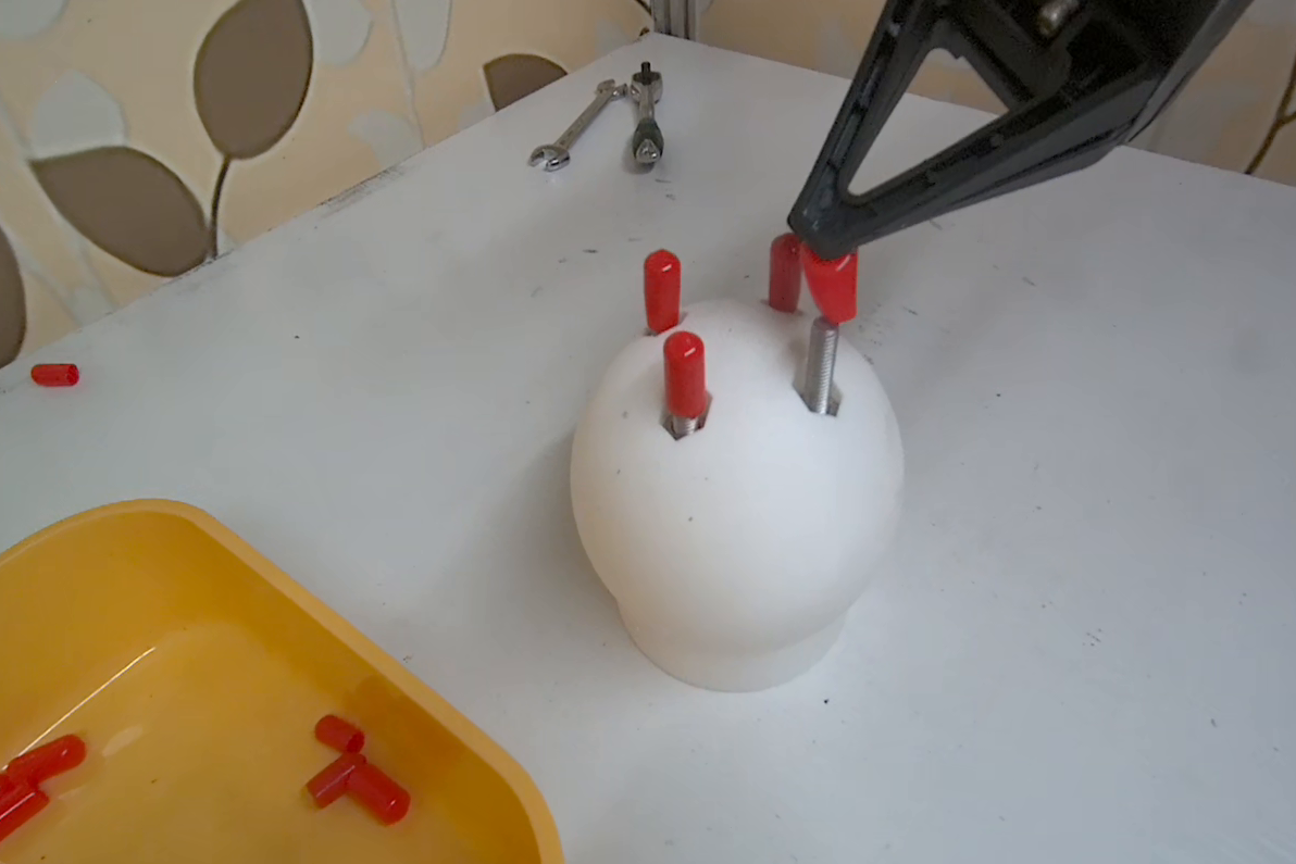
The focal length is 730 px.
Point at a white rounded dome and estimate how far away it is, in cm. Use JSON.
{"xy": [733, 538], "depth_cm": 21.4}
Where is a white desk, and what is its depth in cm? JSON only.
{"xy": [1203, 649], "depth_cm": 27.9}
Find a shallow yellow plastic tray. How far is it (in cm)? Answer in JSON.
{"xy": [185, 764], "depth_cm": 26.9}
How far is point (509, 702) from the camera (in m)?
0.28
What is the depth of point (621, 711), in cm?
27.7
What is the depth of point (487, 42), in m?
0.62
